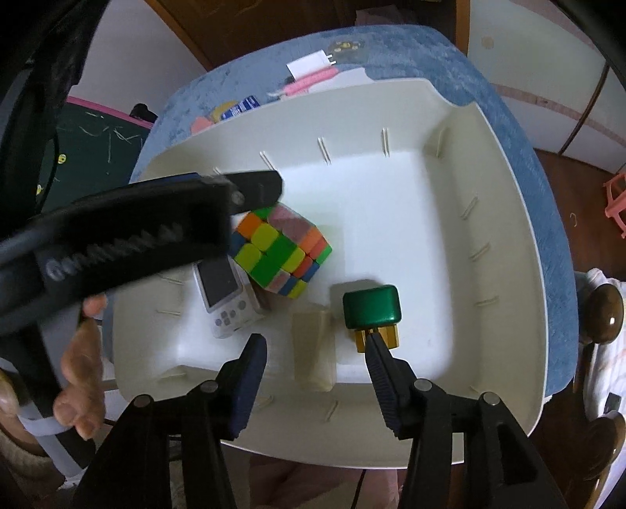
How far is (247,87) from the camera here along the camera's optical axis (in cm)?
29.6

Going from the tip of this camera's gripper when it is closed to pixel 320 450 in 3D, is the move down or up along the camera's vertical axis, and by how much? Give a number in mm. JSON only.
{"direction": "down", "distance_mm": 55}

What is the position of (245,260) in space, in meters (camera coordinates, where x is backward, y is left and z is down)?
(-0.159, 0.048, -0.011)

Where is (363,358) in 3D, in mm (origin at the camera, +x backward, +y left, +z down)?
(-175, -36, 63)

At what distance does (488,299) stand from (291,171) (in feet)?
0.682

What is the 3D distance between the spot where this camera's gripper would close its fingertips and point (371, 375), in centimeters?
3.7

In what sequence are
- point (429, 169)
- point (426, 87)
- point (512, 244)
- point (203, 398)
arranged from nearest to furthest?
point (203, 398) < point (512, 244) < point (426, 87) < point (429, 169)

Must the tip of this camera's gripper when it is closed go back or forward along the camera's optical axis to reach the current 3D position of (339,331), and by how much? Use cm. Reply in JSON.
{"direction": "forward", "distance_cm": 5.4}

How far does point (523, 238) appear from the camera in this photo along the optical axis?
0.089 meters

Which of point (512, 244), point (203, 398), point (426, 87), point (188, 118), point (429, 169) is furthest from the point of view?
point (188, 118)

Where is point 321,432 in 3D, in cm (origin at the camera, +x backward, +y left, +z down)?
(-12.7, -0.3, 9.6)

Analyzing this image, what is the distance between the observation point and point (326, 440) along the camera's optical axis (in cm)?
11.5

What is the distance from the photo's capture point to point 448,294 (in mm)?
164

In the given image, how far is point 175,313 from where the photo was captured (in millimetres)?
225

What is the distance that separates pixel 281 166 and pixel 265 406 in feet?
0.722

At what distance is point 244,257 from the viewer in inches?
6.28

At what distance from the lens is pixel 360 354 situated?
0.175m

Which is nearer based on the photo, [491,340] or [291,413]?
[491,340]

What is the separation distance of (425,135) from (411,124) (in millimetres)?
19

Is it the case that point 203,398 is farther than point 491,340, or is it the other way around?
point 491,340

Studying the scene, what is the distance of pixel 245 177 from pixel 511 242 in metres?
0.141

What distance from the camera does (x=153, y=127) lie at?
37.3 centimetres

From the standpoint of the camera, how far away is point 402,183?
191mm

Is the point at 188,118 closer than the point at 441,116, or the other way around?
the point at 441,116

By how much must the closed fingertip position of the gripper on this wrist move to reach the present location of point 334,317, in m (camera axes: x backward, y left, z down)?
(-0.057, -0.013, -0.005)

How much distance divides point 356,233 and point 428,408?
15.3 centimetres

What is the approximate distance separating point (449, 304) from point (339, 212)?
118 millimetres
